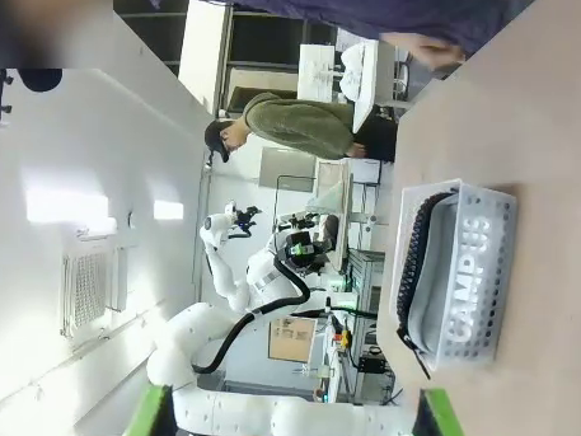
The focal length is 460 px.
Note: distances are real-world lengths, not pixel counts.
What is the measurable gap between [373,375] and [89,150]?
2.397 meters

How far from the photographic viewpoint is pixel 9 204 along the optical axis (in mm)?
2116

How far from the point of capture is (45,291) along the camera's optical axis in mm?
2486

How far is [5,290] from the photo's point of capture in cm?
208.1

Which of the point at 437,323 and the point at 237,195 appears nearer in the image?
the point at 437,323

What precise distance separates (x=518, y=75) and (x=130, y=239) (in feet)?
12.071

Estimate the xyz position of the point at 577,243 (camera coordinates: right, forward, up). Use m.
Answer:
(0.245, 0.339, -0.017)

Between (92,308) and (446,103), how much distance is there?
303.0cm

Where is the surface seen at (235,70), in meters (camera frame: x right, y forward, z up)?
(-0.671, 5.568, 1.865)

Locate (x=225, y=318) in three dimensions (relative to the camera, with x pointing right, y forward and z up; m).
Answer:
(-0.174, 1.205, -0.269)

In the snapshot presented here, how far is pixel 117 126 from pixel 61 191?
928mm

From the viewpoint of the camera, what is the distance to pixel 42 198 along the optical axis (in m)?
2.441

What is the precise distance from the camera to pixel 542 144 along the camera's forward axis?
0.420 metres

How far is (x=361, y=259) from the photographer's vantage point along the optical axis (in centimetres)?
261.0

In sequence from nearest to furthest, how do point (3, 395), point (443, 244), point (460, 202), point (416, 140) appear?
point (460, 202) < point (443, 244) < point (416, 140) < point (3, 395)

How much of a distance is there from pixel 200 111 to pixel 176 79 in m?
0.938

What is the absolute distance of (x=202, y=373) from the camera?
118.4 cm

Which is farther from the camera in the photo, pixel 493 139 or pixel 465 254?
pixel 493 139

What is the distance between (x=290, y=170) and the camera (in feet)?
16.594

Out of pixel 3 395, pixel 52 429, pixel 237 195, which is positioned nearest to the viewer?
pixel 3 395

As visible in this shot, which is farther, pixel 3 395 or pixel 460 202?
pixel 3 395

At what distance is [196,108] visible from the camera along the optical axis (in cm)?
542.2

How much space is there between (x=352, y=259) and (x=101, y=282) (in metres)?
1.894
